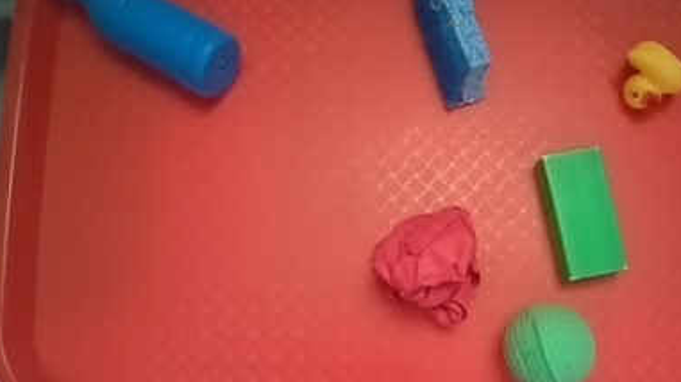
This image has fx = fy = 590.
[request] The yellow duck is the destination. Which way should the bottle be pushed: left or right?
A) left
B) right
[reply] B)
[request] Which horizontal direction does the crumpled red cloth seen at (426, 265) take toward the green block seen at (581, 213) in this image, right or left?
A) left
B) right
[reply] B)
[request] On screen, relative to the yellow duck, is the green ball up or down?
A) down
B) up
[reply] A)
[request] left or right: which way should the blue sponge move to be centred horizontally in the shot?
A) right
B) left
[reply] B)
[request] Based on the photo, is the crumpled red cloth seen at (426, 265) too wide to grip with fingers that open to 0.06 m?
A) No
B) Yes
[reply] A)
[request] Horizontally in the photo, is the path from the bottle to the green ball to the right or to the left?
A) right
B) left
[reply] A)
